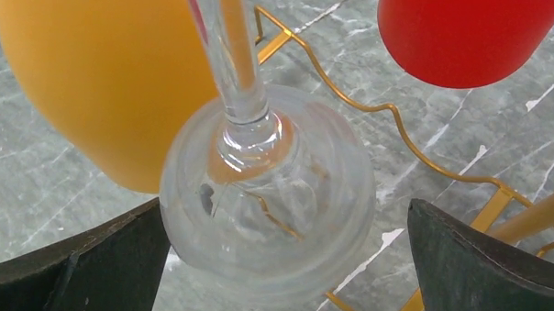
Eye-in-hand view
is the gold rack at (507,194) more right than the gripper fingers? yes
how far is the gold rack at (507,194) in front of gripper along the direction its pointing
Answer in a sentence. Along where the gripper points, the separation between its tips and the gold rack at (507,194) is 11.7 cm.
